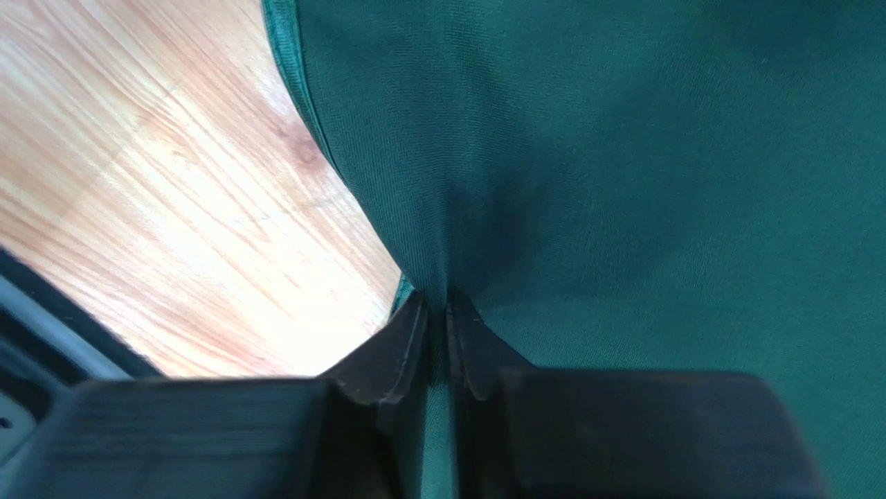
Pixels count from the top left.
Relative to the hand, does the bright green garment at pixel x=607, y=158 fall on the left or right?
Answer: right
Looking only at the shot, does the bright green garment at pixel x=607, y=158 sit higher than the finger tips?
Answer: yes
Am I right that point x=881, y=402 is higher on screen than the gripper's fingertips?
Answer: no
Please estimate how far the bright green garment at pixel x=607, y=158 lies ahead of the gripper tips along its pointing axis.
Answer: 21 mm
